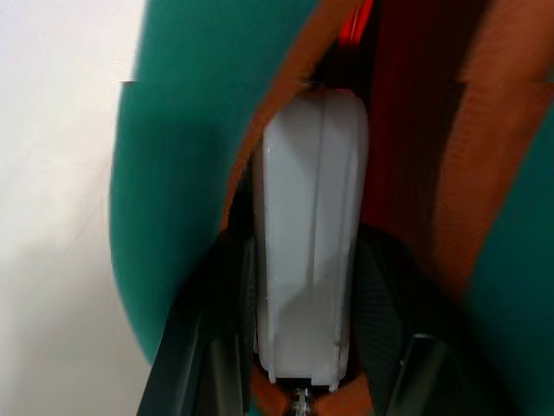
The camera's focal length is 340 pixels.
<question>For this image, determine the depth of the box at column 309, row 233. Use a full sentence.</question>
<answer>In camera coordinates, the box at column 309, row 233 has a depth of 0.075m.</answer>
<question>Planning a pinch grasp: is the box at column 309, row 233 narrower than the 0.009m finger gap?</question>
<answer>No.</answer>
